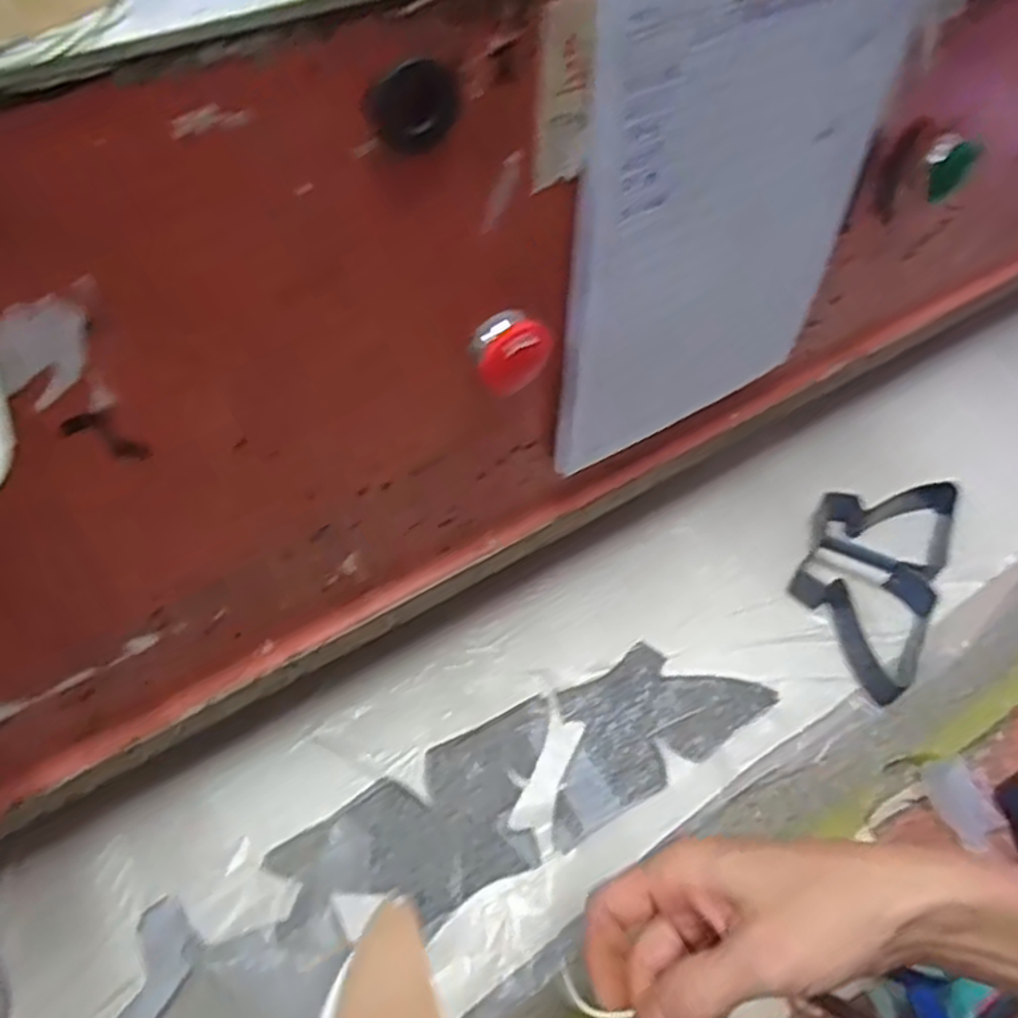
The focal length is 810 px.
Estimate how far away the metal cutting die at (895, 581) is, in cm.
61.3
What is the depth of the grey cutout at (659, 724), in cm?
55.2
